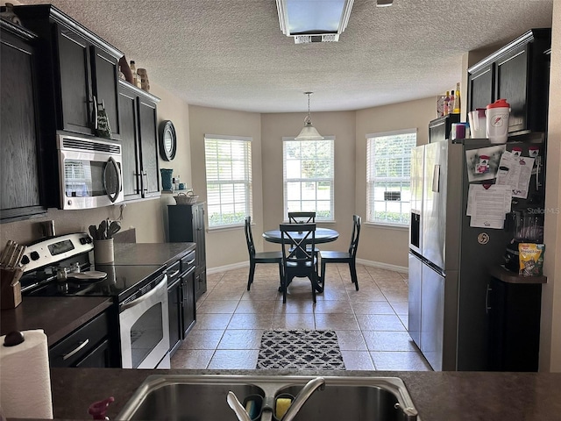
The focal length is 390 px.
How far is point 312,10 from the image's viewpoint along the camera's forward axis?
7.45 feet

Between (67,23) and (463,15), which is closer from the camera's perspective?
(67,23)

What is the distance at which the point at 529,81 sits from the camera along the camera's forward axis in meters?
2.44

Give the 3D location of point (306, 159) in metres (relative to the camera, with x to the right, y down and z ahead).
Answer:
(0.42, -0.84, 6.31)

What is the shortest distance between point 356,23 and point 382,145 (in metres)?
3.40

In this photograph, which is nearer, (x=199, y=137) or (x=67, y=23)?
(x=67, y=23)

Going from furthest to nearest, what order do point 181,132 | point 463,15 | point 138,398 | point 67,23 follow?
point 181,132, point 463,15, point 67,23, point 138,398

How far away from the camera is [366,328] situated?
12.0 feet

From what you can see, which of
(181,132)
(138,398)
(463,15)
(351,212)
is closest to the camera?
(138,398)

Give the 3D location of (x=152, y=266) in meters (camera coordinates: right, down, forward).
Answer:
(-0.86, 0.38, 2.60)

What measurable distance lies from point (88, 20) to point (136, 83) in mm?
685

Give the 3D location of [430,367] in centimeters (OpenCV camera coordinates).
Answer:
(113, 118, 290)

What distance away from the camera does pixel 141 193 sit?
3221 millimetres

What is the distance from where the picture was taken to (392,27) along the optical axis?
268cm

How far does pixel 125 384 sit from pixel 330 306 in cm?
336

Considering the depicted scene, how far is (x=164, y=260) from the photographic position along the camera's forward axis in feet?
9.13

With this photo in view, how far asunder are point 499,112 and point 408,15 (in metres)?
0.85

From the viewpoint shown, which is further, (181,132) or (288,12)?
(181,132)

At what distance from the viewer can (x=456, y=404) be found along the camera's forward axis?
3.30 ft

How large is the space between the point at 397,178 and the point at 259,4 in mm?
3891

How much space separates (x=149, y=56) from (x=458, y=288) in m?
2.99

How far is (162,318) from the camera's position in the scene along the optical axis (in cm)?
262

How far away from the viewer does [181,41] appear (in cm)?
289
